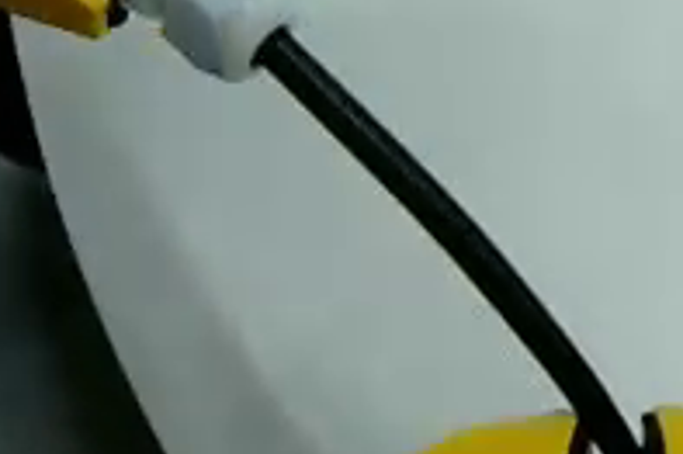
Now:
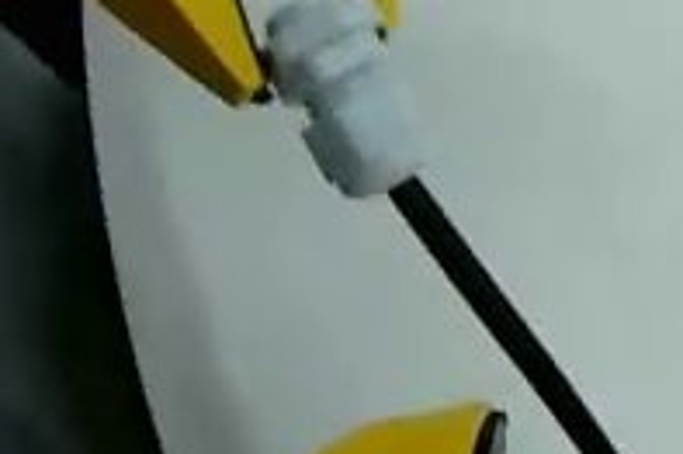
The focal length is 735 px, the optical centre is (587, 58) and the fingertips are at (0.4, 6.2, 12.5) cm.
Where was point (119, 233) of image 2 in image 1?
[97, 277]
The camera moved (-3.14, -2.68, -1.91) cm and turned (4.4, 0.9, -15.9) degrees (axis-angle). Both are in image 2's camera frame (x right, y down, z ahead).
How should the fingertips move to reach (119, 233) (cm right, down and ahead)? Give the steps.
Same point in image 1: (97, 277)
Lens distortion: too large to triangulate
Depth ≈ 26.2 cm
Right of the camera ≈ -20.0 cm
Down from the camera ≈ 7.5 cm
From the fingertips = (right, down, depth) − fingertips = (-20.0, 7.5, 26.2) − (0.4, 6.2, 12.5) = (-20.4, 1.3, 13.7) cm
Between the fingers? no
